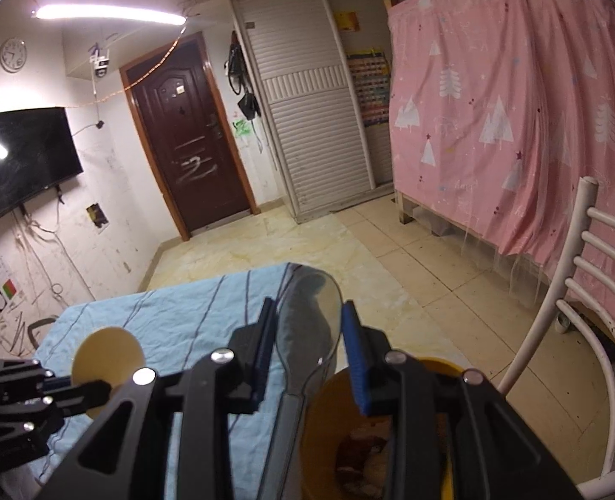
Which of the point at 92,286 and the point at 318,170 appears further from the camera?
the point at 318,170

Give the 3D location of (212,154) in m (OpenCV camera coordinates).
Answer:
(-0.944, -0.943, 2.367)

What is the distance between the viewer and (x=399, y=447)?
1.80 inches

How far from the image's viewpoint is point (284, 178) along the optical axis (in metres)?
2.018

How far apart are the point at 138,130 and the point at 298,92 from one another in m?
1.601

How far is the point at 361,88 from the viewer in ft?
6.030

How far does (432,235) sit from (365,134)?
1.022 metres

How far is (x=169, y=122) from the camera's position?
2.092 meters

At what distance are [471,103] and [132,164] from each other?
109.71 inches

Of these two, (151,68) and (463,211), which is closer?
(463,211)

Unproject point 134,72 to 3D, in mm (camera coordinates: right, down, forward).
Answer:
(-1690, -1728, 1684)

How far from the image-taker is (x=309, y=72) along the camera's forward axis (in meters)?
1.657

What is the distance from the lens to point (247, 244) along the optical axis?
7.081 feet

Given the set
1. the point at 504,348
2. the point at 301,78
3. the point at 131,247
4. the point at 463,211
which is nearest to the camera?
the point at 504,348

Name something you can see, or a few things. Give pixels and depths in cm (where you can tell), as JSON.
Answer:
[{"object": "white metal chair", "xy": [564, 269]}, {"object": "yellow bin", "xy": [334, 407], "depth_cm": 31.5}, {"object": "clear plastic spoon", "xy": [311, 314]}, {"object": "dark door", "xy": [194, 147], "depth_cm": 228.2}, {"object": "wall TV", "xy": [24, 156]}, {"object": "white shutter wardrobe", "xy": [316, 135], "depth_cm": 191.0}]

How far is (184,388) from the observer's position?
6.7 centimetres

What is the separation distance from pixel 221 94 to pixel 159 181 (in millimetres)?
1048

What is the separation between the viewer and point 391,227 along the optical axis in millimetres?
1793
